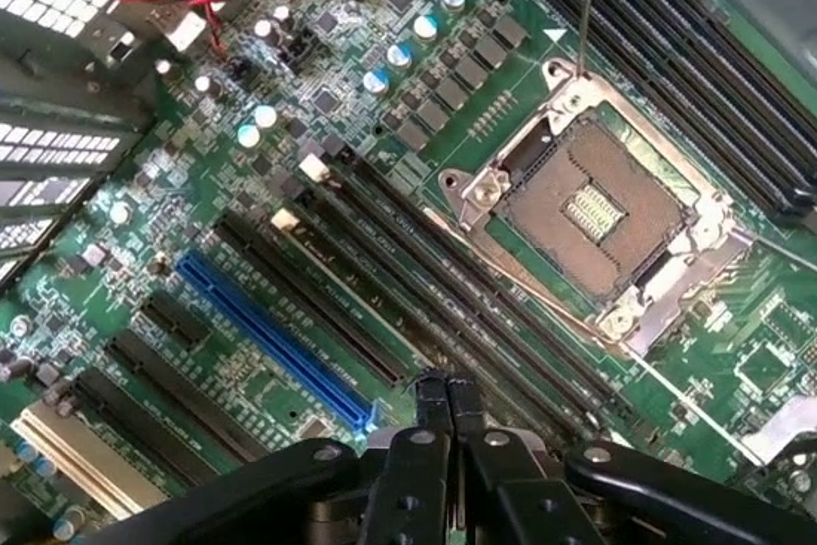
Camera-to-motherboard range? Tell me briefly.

The motherboard lies at roughly 21.4 centimetres from the camera.

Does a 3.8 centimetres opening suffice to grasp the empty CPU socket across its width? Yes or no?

No

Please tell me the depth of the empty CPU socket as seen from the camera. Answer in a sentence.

From the lens, the empty CPU socket is about 21.8 centimetres away.

